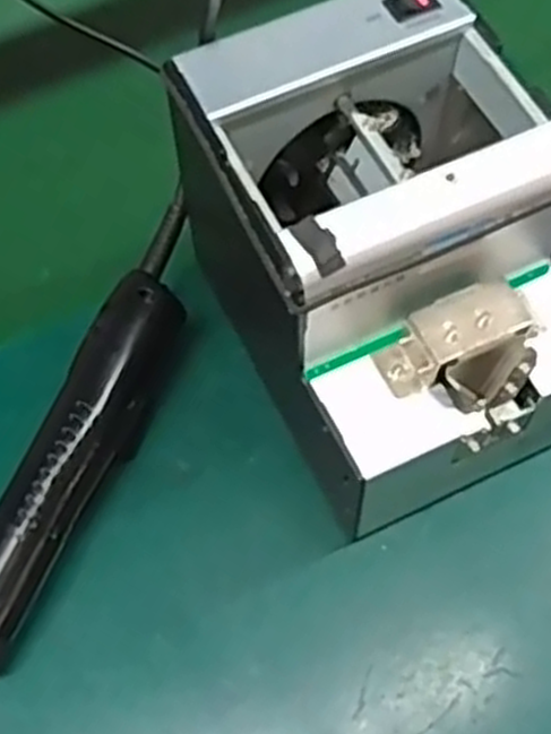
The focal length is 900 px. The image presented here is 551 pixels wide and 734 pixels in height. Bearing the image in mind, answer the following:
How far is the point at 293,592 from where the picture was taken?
1.355 feet

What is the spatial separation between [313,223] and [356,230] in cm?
1.6

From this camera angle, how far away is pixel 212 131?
0.36m

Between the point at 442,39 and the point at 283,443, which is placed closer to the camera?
the point at 442,39

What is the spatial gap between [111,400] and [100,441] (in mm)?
20

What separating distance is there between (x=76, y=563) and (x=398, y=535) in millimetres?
154

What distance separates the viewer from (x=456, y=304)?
36.3 cm

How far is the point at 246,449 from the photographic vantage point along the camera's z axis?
44.7 centimetres

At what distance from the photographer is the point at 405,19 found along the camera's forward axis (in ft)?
1.25

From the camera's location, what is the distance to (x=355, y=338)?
37.9cm

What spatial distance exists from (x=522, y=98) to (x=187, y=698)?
291mm

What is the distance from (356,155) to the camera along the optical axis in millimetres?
390

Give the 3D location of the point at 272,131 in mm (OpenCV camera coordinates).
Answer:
(-1, -96, 381)

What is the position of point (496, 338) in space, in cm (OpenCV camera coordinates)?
(8.8, -1.1, 36.0)

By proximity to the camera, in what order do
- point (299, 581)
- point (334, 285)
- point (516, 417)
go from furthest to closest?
point (299, 581) → point (516, 417) → point (334, 285)

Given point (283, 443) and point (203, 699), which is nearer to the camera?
point (203, 699)

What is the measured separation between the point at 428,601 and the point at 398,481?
5.9cm

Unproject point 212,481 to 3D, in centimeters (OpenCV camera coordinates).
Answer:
(-3.1, 5.7, 43.9)

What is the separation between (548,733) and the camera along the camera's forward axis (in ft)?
1.24

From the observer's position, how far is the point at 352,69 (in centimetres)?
37.5

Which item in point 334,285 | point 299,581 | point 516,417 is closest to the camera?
point 334,285

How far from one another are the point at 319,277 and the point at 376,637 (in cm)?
17.5
